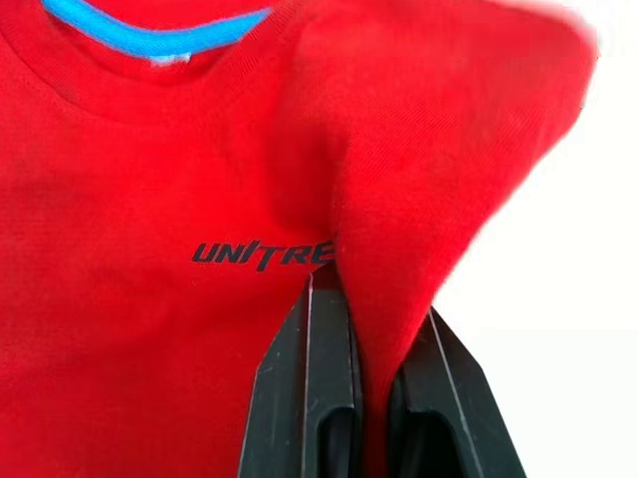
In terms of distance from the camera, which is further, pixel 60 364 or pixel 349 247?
pixel 60 364

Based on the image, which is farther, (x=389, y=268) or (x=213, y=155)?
(x=213, y=155)

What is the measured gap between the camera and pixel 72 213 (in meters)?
0.132

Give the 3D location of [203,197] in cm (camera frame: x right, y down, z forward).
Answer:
(-3.5, -1.2, 12.6)

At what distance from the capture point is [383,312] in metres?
0.063

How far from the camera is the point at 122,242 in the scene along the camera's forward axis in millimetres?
126

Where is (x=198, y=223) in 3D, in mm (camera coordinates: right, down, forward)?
(-36, -5, 123)

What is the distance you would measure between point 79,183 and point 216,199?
0.049m

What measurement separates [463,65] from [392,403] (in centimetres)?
6.9

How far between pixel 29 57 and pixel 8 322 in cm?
9.3

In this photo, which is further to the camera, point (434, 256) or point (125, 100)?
point (125, 100)

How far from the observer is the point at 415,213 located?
6.6cm

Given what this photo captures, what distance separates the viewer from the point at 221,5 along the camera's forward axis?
141mm

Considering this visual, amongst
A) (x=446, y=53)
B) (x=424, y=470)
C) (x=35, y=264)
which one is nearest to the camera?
(x=424, y=470)

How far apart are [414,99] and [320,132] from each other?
2.3cm

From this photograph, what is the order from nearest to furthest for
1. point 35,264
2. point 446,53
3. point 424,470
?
point 424,470 → point 446,53 → point 35,264

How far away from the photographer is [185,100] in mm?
138

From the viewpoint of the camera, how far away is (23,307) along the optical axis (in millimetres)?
126

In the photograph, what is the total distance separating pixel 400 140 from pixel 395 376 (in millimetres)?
42

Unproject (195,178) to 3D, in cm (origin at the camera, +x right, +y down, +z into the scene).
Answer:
(-3.8, -1.9, 12.9)

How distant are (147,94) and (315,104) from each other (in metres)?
0.073

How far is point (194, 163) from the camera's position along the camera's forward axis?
0.131 m

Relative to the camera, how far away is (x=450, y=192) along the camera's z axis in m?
0.067
